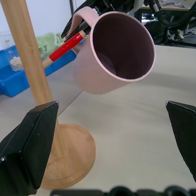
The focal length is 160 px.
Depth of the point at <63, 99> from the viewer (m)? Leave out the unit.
0.425
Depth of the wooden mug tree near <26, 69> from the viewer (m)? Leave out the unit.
0.185
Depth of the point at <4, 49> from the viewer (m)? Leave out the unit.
0.561
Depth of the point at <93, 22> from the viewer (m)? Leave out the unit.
0.172
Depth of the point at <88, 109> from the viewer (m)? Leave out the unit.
0.386
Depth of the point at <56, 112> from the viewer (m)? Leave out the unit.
0.100
